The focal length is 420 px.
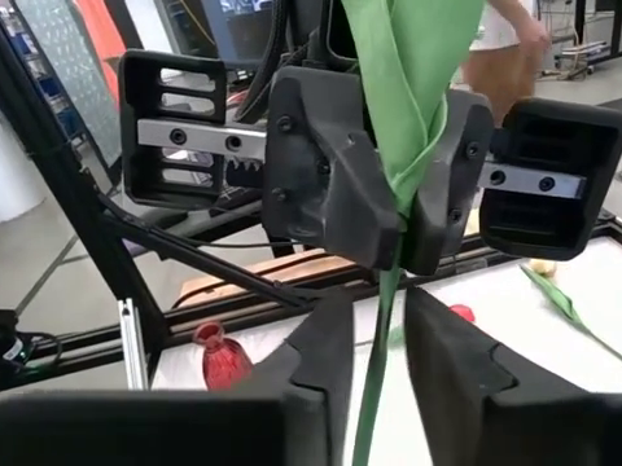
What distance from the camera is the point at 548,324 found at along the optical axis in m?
0.52

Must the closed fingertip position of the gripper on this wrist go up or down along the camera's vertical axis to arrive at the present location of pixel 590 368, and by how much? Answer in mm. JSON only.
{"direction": "down", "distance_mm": 136}

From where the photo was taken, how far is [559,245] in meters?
0.16

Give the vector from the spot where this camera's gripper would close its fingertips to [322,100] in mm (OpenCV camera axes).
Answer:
(-14, -62, 28)

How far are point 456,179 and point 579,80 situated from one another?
17.350ft

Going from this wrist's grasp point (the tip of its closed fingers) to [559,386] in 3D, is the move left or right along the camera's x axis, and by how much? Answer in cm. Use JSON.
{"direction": "right", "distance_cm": 1.8}

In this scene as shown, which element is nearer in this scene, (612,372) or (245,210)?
(612,372)

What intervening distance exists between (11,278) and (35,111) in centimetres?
330.5

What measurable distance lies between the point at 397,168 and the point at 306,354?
0.06 metres

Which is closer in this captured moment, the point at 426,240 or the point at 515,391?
the point at 515,391

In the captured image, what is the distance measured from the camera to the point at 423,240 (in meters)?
0.10

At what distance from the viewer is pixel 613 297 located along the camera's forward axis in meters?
0.53

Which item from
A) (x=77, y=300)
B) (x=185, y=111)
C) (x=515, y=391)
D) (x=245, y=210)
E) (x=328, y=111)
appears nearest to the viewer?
(x=515, y=391)

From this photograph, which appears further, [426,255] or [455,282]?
[455,282]

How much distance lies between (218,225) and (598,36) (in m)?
5.79

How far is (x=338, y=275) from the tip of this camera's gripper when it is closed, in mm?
595

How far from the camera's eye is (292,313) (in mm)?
662

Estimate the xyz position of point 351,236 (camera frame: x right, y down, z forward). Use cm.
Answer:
(1.2, 0.1, 11.8)

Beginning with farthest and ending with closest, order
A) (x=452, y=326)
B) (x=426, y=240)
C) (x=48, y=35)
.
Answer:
(x=48, y=35) > (x=426, y=240) > (x=452, y=326)

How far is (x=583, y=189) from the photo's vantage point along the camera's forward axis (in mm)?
153

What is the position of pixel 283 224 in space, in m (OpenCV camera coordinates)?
(-0.010, -0.003, 0.156)

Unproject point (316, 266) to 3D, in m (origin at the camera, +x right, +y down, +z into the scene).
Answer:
(0.012, 0.059, 0.748)

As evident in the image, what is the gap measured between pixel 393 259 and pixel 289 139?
59 millimetres

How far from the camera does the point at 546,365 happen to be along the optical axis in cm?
47.2

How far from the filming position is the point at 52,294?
110.41 inches

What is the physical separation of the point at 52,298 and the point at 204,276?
243.0 centimetres

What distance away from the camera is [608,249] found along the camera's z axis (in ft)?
2.02
